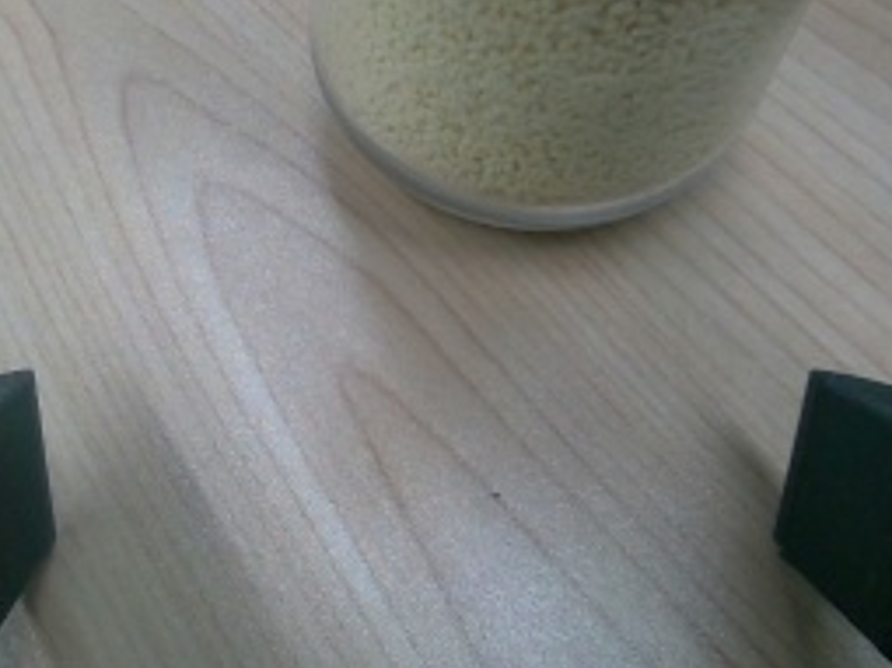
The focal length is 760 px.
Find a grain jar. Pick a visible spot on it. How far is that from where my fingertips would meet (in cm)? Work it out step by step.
Where the fingertips would meet: pixel (405, 390), depth ≈ 11.2 cm
Grain jar: pixel (557, 61), depth ≈ 6.9 cm
Ahead = object depth - fingertip depth = 6.9 - 11.2 = -4.3 cm
Right of the fingertips ≈ 1.0 cm
Down from the fingertips ≈ -3.2 cm
Straight-line distance = √(ahead² + right² + down²) = √((-4.3)² + 1.0² + (-3.2)²) = 5.5 cm
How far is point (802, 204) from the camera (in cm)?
9.6
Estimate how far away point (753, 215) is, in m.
0.095
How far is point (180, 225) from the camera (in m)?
0.095
